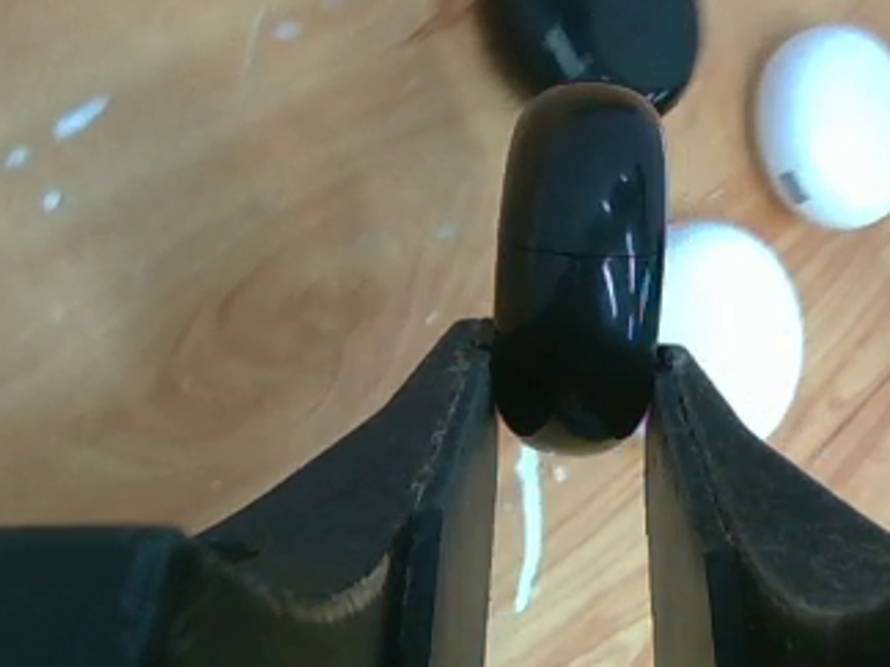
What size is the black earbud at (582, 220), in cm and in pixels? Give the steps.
True size ≈ 4.5 cm
Edge pixels: (566, 452), (592, 85)
Size in pixels = √((592 - 566)² + (452 - 85)²) = 368 px
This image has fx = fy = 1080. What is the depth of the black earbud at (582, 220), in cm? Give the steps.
Depth = focal length × true size / size in pixels = 1080 × 4.5 / 368 = 13.2 cm
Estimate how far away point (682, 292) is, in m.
0.212
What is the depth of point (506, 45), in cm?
20.1
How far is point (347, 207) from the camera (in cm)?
18.6
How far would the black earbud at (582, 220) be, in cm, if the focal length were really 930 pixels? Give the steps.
Depth = focal length × true size / size in pixels = 930 × 4.5 / 368 = 11.4 cm
